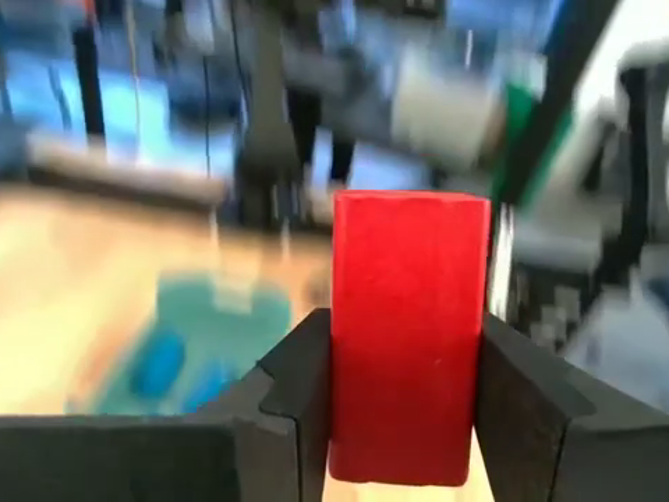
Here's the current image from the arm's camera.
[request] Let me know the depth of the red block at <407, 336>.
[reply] 0.089 m
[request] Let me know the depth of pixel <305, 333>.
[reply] 0.090 m
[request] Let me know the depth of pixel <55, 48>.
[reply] 2.862 m
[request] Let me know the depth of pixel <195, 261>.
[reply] 0.635 m
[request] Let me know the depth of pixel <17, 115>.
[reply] 2.740 m
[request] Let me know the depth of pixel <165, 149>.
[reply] 2.682 m
